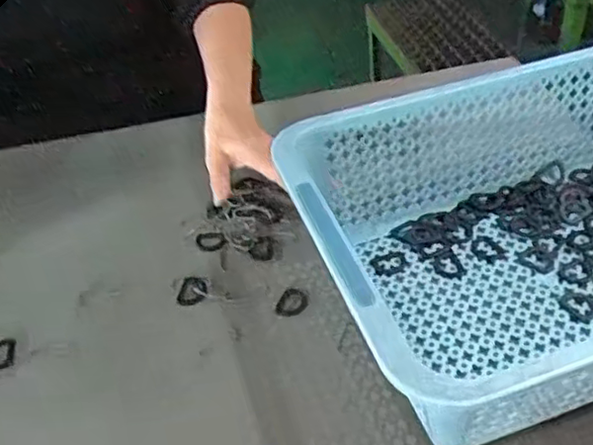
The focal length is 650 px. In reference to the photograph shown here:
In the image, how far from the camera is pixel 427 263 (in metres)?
0.570

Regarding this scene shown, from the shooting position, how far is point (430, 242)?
0.587 m

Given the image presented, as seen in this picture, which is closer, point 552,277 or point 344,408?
point 344,408

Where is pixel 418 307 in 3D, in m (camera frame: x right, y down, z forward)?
(0.101, 0.070, 0.536)

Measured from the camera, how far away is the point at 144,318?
0.545 m

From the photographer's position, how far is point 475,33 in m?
1.989

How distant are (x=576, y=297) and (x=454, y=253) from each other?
10.8 centimetres

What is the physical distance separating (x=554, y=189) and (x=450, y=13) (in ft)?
4.454

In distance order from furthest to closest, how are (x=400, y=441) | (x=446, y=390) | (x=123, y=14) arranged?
(x=123, y=14), (x=400, y=441), (x=446, y=390)

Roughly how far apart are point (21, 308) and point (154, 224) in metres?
0.146

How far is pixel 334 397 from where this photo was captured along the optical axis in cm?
47.9

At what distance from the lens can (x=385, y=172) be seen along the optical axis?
588 mm

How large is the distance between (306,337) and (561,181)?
0.311 meters

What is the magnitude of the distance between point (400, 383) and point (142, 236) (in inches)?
14.24

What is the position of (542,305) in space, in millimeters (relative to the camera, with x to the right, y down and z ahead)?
(200, 67, 523)

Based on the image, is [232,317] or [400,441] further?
[232,317]

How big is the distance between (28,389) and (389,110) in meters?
0.370

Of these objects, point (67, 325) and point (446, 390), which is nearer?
point (446, 390)

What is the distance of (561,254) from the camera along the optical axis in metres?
0.563

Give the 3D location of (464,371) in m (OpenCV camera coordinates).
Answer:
(0.126, 0.112, 0.485)

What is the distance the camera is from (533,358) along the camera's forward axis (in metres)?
0.482

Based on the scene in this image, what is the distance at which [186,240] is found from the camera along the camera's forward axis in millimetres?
622

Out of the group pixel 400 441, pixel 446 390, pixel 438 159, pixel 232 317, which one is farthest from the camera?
pixel 438 159
